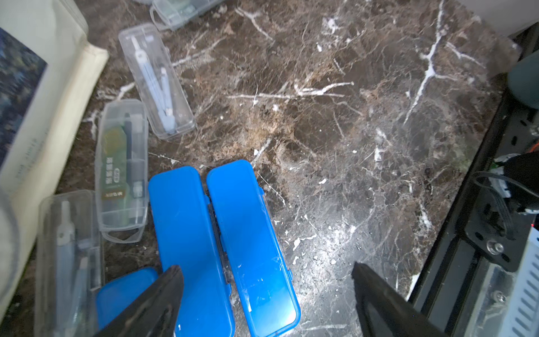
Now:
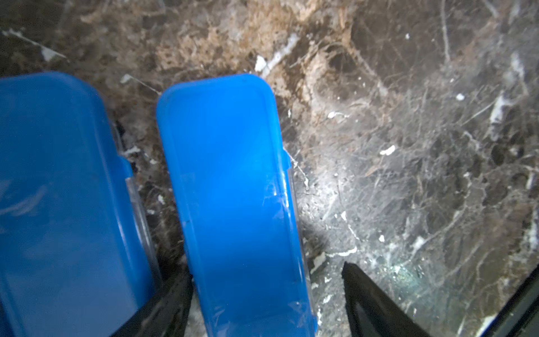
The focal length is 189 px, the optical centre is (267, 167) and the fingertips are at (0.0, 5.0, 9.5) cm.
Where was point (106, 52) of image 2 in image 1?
[194, 157]
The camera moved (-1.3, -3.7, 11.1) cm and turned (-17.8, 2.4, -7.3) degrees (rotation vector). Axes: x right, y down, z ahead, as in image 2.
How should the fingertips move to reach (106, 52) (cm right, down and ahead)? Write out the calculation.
Match in image 1: (194, 157)
Lens distortion: small
Without the rotation = (194, 157) rotated by (17.8, -2.4, 7.3) degrees = (185, 83)
Disparity in x = 185 - 106 = 79 px
Pixels from centre = 185 - 267 = -82 px
Depth = (focal length * move right - pixels from centre * move ahead) / disparity = (189 * (-1.3) - (-82) * 11.1) / 79 = (-245.7 - (-910.2)) / 79 = 664.5 / 79 = 8.4 cm
Right of the camera ~ -7.2 cm
Down from the camera ~ -4.9 cm
From the fingertips = (right, down, depth) - fingertips = (-7.2, -4.9, 8.4) - (0.0, 5.0, 9.5) = (-7.2, -9.9, -1.1) cm
Is that point where the fingertips would close? no
